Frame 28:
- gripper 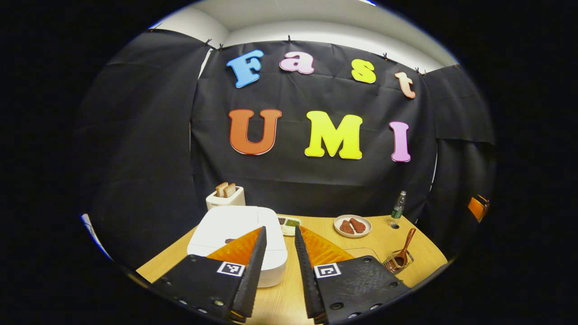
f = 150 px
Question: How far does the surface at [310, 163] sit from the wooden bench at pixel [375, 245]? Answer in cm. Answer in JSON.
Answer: {"value_cm": 58.0}

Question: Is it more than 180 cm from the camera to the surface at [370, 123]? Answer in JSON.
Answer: {"value": false}

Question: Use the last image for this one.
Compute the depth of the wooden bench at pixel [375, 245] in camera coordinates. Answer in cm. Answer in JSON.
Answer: {"value_cm": 42.3}

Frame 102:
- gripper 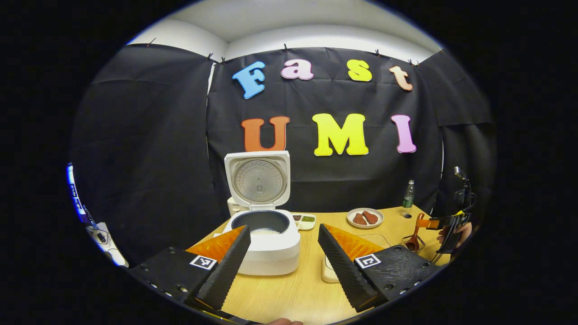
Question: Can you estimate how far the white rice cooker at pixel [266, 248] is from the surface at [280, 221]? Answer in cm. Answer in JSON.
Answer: {"value_cm": 21.1}

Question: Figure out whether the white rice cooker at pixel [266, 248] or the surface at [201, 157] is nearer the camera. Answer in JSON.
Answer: {"value": "white rice cooker at pixel [266, 248]"}

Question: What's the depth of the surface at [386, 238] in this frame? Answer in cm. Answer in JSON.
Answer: {"value_cm": 41.1}

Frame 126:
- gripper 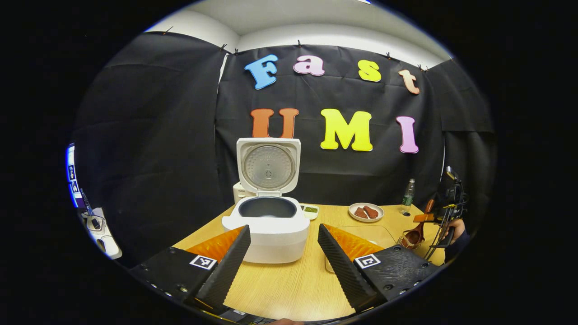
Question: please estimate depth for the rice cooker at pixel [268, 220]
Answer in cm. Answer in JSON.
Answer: {"value_cm": 33.0}

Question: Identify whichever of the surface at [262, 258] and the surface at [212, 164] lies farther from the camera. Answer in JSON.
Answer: {"value": "surface at [212, 164]"}

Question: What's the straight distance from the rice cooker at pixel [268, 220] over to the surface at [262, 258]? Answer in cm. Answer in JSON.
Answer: {"value_cm": 13.5}

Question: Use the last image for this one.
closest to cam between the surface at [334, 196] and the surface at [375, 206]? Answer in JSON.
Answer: {"value": "surface at [375, 206]"}

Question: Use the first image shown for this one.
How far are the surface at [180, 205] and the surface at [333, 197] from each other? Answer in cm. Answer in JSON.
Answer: {"value_cm": 94.2}

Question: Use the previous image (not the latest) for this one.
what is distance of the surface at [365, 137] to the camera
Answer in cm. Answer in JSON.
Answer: {"value_cm": 78.0}

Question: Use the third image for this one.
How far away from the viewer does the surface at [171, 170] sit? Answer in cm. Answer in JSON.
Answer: {"value_cm": 61.8}

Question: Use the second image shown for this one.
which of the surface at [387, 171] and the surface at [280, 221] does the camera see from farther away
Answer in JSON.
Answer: {"value": "surface at [387, 171]"}

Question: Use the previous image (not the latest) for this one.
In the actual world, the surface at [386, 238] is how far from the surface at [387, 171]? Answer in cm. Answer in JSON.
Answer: {"value_cm": 51.3}

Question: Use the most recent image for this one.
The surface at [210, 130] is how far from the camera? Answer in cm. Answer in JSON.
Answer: {"value_cm": 83.5}

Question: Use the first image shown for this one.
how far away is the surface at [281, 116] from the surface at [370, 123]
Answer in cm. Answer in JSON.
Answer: {"value_cm": 53.2}

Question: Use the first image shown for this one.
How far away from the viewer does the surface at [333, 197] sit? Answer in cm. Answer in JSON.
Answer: {"value_cm": 80.6}

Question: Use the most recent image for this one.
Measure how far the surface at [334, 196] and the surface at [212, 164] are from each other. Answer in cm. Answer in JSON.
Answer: {"value_cm": 84.6}

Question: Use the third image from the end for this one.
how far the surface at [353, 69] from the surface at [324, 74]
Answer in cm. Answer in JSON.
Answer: {"value_cm": 21.6}

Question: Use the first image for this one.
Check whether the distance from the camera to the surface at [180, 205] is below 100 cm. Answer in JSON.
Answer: {"value": true}

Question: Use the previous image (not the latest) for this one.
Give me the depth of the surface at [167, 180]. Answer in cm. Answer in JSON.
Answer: {"value_cm": 60.2}

